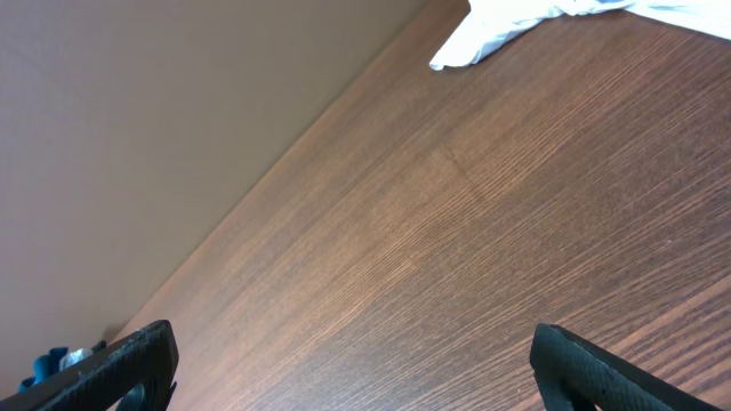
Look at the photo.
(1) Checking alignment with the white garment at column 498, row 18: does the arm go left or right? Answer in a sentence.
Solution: It's right for the white garment.
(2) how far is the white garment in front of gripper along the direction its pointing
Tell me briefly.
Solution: Looks like 34.6 cm.
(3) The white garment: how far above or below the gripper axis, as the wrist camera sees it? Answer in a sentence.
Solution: Go 8.8 cm up.
